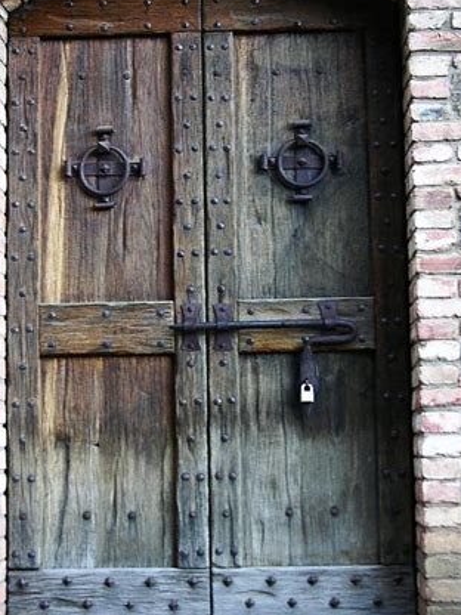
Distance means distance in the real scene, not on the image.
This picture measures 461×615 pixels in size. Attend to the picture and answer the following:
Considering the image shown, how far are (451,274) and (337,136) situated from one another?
0.72 metres

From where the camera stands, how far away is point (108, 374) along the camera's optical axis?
4184 mm

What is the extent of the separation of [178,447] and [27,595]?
77 cm

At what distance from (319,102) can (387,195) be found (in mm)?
445

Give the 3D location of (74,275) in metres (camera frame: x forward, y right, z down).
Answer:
(4.23, -0.59, -0.12)

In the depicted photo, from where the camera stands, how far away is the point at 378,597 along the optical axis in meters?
4.09

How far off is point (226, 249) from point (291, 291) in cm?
29

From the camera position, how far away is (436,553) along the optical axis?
12.7 ft

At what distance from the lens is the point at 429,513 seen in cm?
389

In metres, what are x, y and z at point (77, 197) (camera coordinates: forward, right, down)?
(4.27, -0.58, -0.42)

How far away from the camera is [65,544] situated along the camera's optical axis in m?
4.16

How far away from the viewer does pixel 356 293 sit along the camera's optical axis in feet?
13.8

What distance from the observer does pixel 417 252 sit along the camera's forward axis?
13.0 ft

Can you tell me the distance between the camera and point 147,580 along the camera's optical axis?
4101mm

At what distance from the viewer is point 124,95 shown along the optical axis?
4290 mm

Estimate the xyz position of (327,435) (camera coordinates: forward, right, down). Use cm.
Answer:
(417, 36, 47)

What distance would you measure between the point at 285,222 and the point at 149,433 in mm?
941

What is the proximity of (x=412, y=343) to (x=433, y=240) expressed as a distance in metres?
0.39
